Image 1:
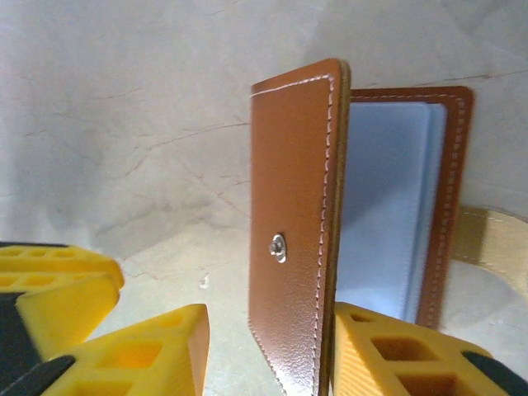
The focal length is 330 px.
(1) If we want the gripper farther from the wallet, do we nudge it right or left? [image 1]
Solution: Left.
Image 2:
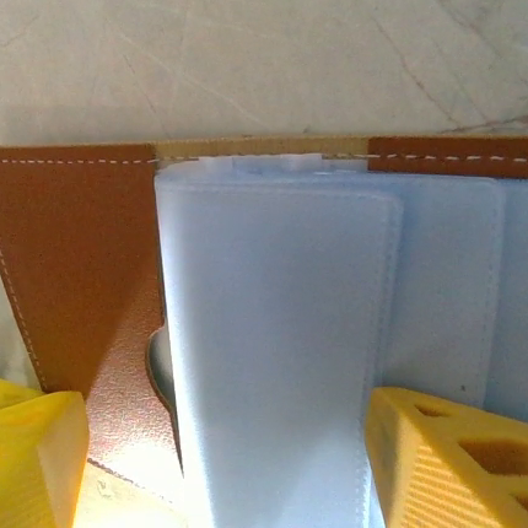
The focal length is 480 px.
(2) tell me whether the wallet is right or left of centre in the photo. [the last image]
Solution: Left.
